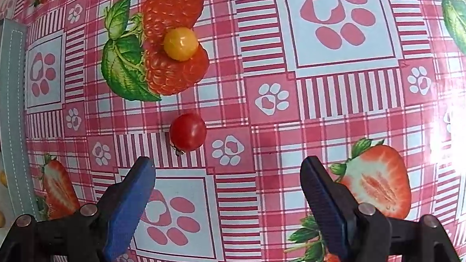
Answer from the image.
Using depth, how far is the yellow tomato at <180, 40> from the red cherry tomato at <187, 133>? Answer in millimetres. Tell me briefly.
Around 54 millimetres, point to point.
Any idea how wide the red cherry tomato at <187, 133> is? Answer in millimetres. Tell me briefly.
roughly 21 millimetres
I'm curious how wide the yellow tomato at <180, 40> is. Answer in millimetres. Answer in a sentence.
I'd put it at 21 millimetres.
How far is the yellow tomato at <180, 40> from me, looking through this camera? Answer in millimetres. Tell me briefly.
140 millimetres, roughly.
